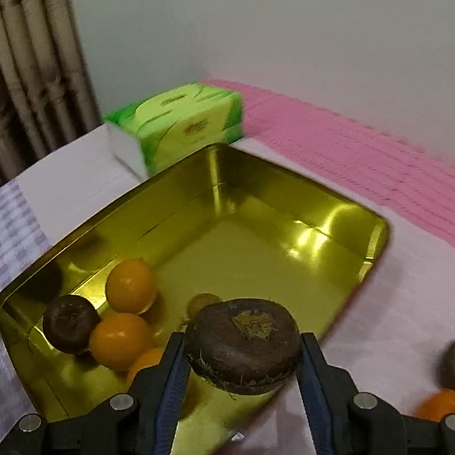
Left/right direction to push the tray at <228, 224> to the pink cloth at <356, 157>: right.
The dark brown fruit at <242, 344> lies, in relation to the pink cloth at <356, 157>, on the left side of it in the image.
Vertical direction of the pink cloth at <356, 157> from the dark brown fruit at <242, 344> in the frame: up
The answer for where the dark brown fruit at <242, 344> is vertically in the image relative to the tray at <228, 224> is down.
